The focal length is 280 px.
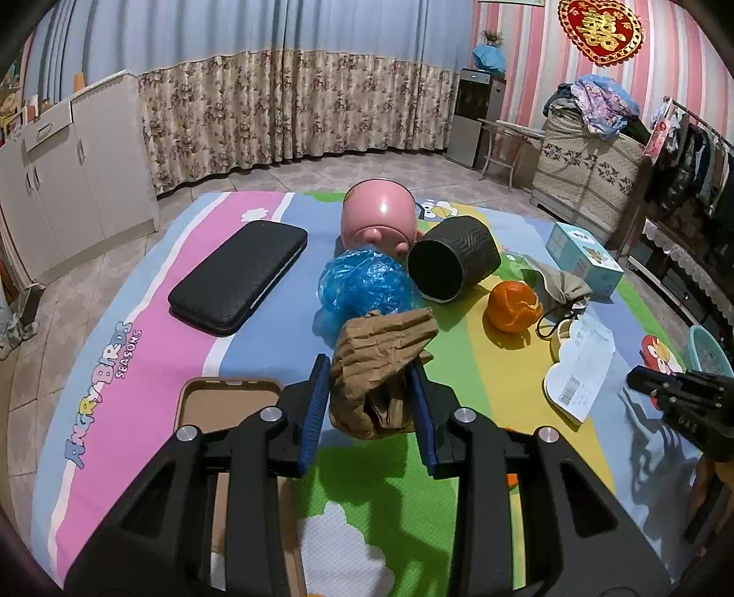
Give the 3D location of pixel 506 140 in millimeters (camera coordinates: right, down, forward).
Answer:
(1291, -1402, 2128)

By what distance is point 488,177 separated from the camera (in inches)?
90.80

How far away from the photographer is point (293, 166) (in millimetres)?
2031

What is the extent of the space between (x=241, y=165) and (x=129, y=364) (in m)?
2.127

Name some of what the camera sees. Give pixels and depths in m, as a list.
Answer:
- play mat (256,349): 0.193 m
- crumpled paper bag (380,367): 0.101 m
- plastic bag (362,284): 0.185 m
- cup (452,259): 0.209 m
- bowl (378,220): 0.242 m
- curtain (293,106): 1.781 m

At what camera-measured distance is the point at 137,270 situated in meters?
0.245

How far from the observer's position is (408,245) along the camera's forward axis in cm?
25.1

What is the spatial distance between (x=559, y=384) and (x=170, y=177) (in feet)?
7.307

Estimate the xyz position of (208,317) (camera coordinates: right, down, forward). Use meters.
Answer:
(-0.124, 0.020, 0.196)

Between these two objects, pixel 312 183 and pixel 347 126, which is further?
pixel 347 126

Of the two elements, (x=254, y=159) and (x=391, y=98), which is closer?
(x=254, y=159)

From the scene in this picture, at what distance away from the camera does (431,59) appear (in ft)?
6.422

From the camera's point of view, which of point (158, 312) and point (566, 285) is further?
point (566, 285)

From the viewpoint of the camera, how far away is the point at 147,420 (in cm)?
13.1

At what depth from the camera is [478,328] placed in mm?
230

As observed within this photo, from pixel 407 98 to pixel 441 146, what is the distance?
2.254ft

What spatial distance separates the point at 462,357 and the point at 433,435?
0.148 meters

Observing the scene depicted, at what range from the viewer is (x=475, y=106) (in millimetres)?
2145
